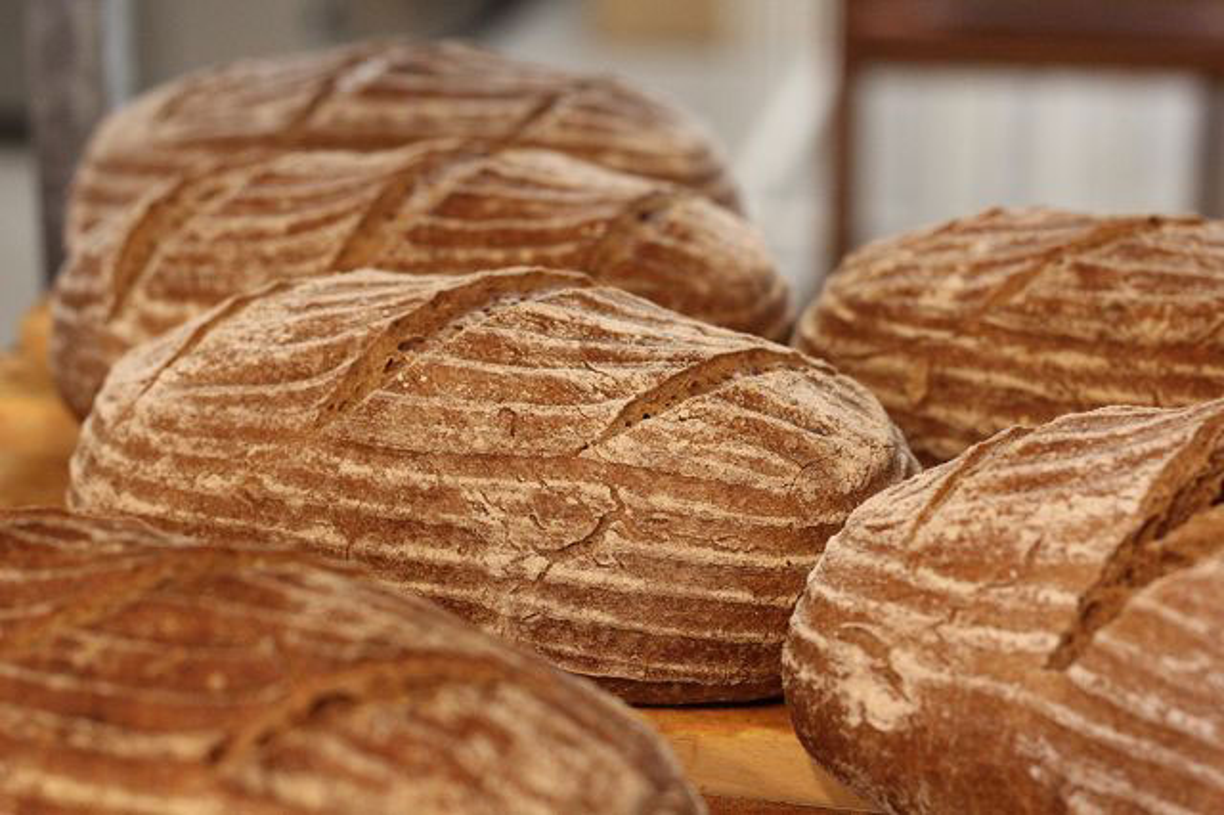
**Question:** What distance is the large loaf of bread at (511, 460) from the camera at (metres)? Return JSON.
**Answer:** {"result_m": 0.989}

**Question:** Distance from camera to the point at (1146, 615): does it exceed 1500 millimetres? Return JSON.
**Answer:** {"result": false}

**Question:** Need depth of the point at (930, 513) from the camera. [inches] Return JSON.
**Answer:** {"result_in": 36.6}

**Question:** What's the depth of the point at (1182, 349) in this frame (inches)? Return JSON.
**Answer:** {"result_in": 43.2}

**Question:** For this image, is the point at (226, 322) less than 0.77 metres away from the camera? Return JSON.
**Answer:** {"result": false}

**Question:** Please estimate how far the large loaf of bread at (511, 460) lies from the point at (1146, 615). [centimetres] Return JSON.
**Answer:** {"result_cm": 23.0}

